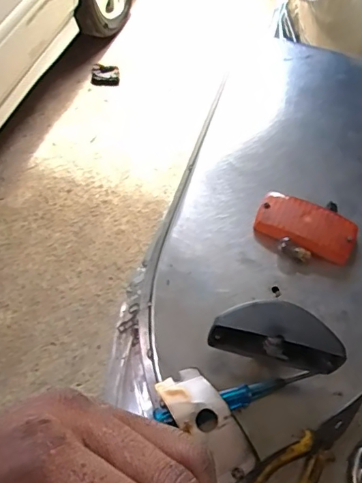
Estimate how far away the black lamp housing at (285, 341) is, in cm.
49.0
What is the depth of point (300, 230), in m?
0.613
